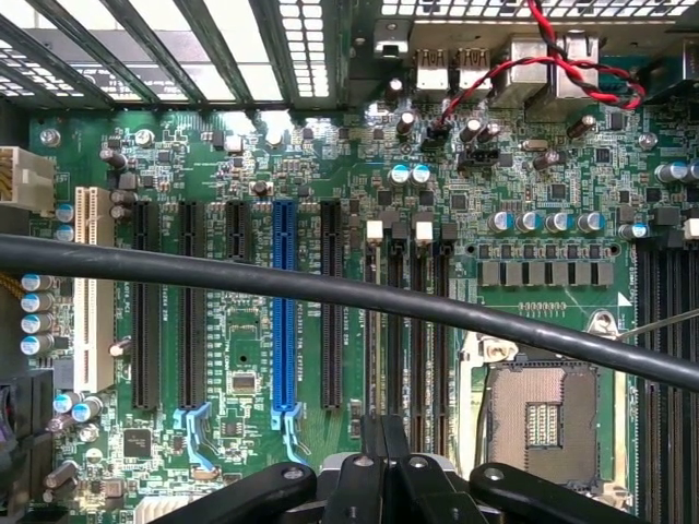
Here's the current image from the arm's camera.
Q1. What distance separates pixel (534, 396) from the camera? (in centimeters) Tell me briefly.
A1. The estimated depth of pixel (534, 396) from the camera is 19.3 centimeters.

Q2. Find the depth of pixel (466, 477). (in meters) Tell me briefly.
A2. Relative to the camera, pixel (466, 477) sits at a depth of 0.191 meters.

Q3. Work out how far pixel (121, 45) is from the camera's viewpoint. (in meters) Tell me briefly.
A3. Relative to the camera, pixel (121, 45) sits at a depth of 0.193 meters.

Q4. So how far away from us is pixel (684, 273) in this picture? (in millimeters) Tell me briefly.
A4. From the viewpoint of this photo, pixel (684, 273) is 193 millimeters away.

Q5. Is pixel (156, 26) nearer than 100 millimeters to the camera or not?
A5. No.

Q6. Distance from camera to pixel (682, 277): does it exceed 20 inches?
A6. No.

